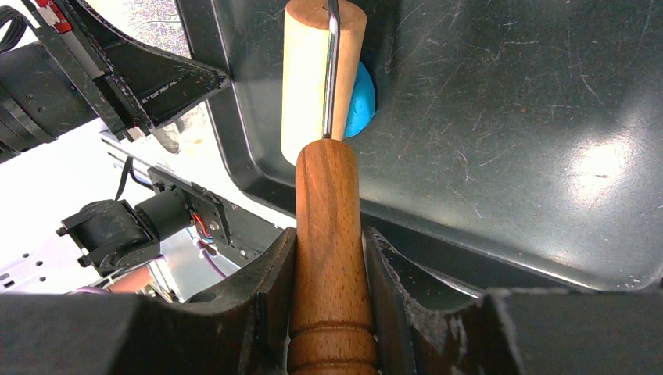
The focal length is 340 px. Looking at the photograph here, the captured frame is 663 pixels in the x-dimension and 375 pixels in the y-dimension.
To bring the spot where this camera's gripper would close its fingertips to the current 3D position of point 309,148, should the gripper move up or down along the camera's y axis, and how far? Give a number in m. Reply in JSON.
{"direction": "up", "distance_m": 0.037}

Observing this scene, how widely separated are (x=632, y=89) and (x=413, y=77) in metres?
0.10

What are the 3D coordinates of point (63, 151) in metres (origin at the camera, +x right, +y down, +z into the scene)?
(-0.514, -0.076, 0.634)

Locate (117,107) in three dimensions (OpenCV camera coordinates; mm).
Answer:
(-154, -60, 238)

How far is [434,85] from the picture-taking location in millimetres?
187

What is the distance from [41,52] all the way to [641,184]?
34.1 centimetres

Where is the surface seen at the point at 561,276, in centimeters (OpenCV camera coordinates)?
(13.0, 4.9, 19.1)

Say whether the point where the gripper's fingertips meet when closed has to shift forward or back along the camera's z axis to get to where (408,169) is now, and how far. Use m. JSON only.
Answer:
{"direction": "forward", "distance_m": 0.077}

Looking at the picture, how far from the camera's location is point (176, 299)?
93.0 cm

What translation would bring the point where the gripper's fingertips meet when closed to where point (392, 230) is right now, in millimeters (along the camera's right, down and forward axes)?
(44, 11, 102)

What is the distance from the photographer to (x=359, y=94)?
19.9 cm

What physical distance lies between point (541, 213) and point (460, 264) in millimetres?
58

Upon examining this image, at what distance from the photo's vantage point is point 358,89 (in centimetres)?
19.8

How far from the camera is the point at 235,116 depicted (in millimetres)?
323

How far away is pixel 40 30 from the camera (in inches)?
7.86

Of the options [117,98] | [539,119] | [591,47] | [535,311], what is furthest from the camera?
[117,98]

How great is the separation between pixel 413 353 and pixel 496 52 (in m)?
0.15

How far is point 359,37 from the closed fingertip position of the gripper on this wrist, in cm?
9.5

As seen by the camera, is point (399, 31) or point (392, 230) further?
point (392, 230)

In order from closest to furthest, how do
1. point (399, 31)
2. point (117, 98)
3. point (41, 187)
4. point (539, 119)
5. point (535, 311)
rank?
point (535, 311), point (539, 119), point (399, 31), point (117, 98), point (41, 187)

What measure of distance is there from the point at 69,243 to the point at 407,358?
45.7cm

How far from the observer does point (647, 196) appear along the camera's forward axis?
0.15 m

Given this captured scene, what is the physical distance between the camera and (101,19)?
0.721ft

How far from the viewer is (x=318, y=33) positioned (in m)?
0.15

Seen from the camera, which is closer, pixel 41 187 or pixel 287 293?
pixel 287 293

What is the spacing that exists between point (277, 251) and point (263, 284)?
0.03 m
